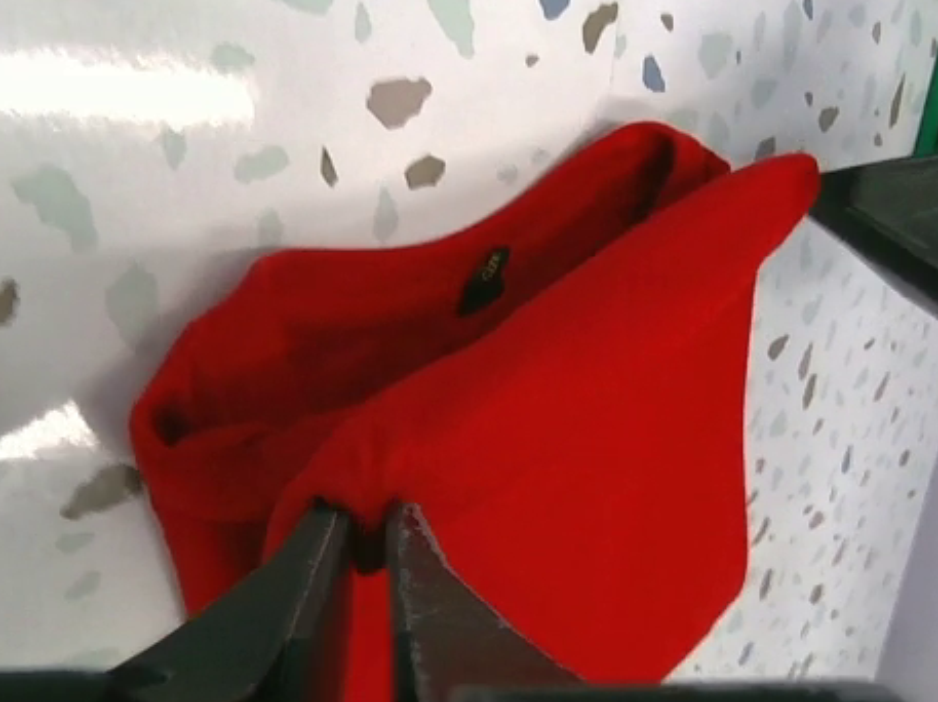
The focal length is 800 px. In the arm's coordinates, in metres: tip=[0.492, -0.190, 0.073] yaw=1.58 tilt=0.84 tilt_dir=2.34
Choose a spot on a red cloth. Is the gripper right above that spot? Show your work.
Red cloth: pixel (510, 382)
Going straight down, the gripper lands at: (291, 466)
Offset right in the image ≈ 0.042 m
Offset up in the image ≈ 0.016 m
Image right, in the arm's axes = (cos(yaw), sin(yaw)) = (cos(1.58), sin(1.58)) = (-0.009, 1.000)
Image up, in the arm's axes = (-sin(yaw), cos(yaw)) = (-1.000, -0.009)
Move = offset right * image right + offset up * image up = 0.042 * (-0.009, 1.000) + 0.016 * (-1.000, -0.009) = (-0.016, 0.042) m
Target = tip + move = (0.492, -0.190) + (-0.016, 0.042) = (0.476, -0.148) m
Length of the move = sqrt((-0.016)^2 + 0.042^2) = 0.045 m
Lined up (within 0.02 m)? 0.045 >= 0.02, so no
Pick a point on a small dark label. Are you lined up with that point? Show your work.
Small dark label: pixel (483, 288)
Going straight down, the gripper lands at: (291, 466)
Offset right in the image ≈ 0.081 m
Offset up in the image ≈ 0.024 m
Image right, in the arm's axes = (cos(yaw), sin(yaw)) = (cos(1.58), sin(1.58)) = (-0.009, 1.000)
Image up, in the arm's axes = (-sin(yaw), cos(yaw)) = (-1.000, -0.009)
Move = offset right * image right + offset up * image up = 0.081 * (-0.009, 1.000) + 0.024 * (-1.000, -0.009) = (-0.025, 0.081) m
Target = tip + move = (0.492, -0.190) + (-0.025, 0.081) = (0.467, -0.109) m
Length of the move = sqrt((-0.025)^2 + 0.081^2) = 0.085 m
Lined up (within 0.02 m)? 0.085 >= 0.02, so no
